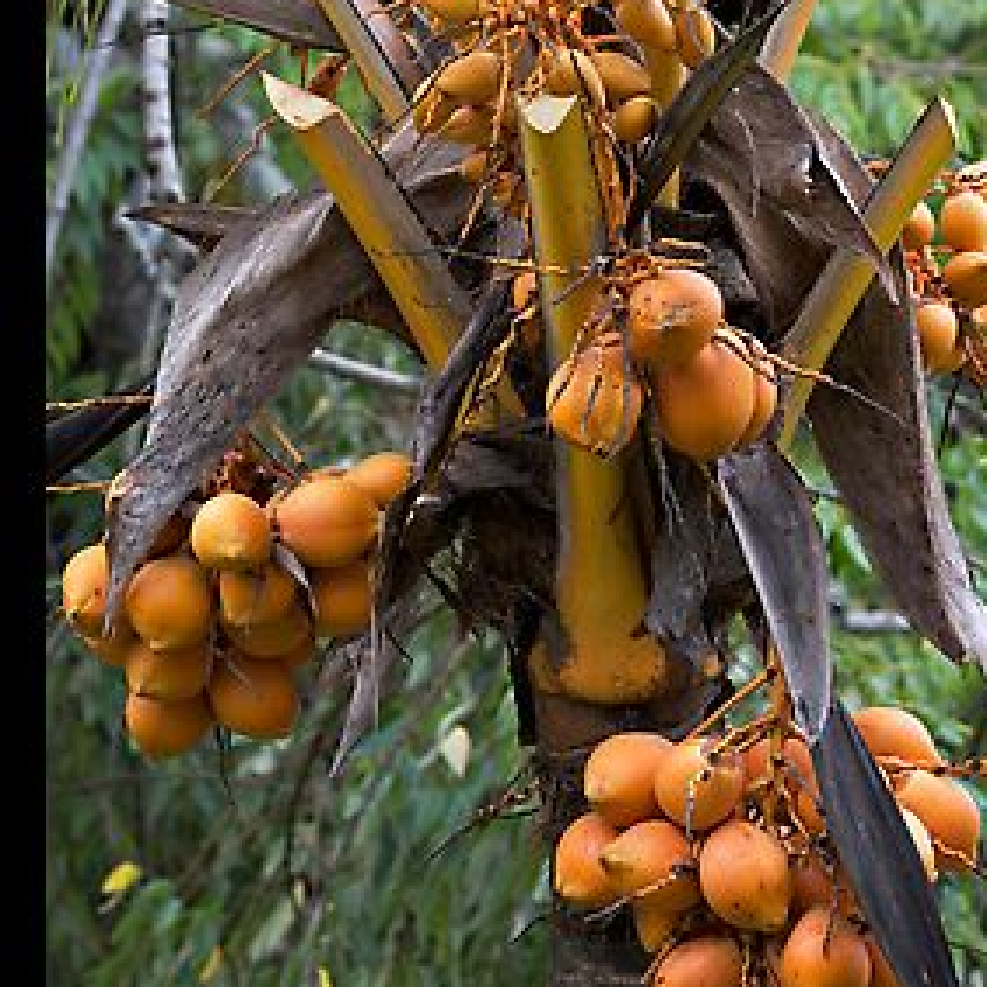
Less than 6.5 m from the camera: is that where the ripe orange fruit at (596, 397) is? True or false?
true
Measure how far the ripe orange fruit at (596, 397) and the orange coconut at (705, 400) are from each other. Give it in meters. Reply in plain English.
Close to 0.15 m.
I want to know how far the orange coconut at (705, 400) is from the camera. Give it in meters. Reply in plain English.
The depth is 4.56 m.
How far does the camera sit from the spot at (519, 614)? Give it in meters. Reply in plain English.
5.17 m from the camera.
How far is the spot at (229, 292) from where the picture was taken? Give it in meters. Reply in plain English.
Close to 4.97 m.
